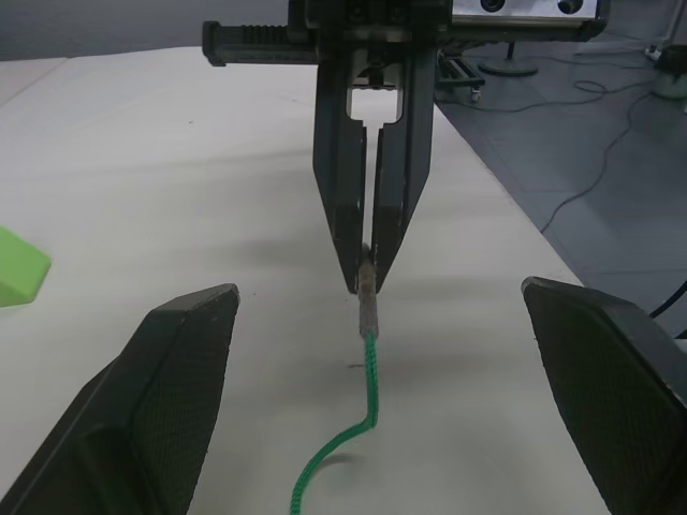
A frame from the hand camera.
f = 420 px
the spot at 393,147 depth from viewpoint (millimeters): 113
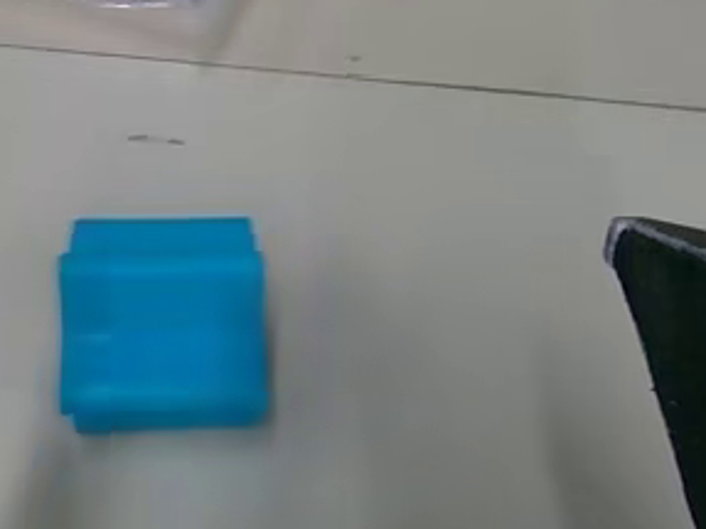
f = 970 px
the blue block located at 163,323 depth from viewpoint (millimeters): 146
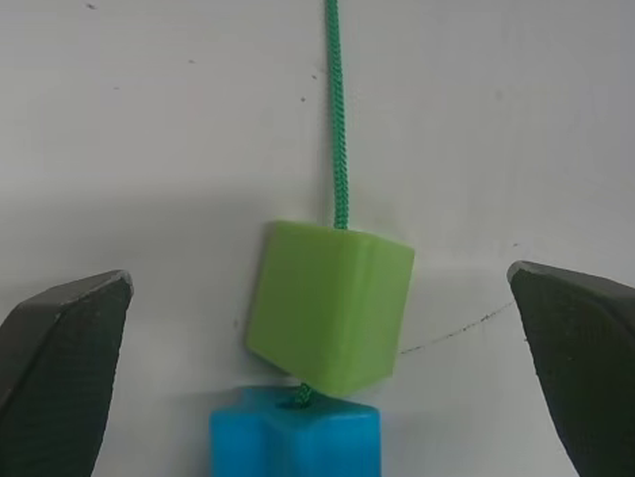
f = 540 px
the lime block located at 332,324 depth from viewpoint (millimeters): 100
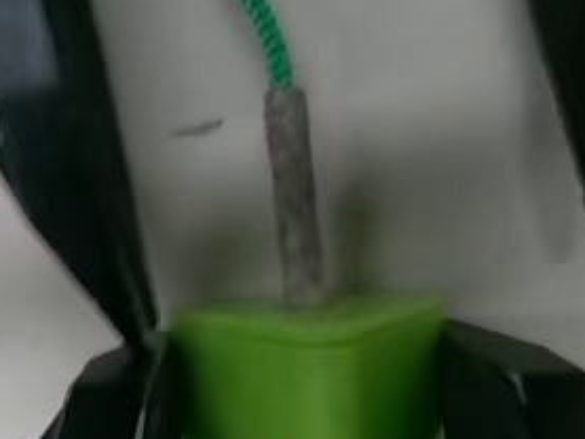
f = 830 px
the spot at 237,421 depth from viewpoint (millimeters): 84
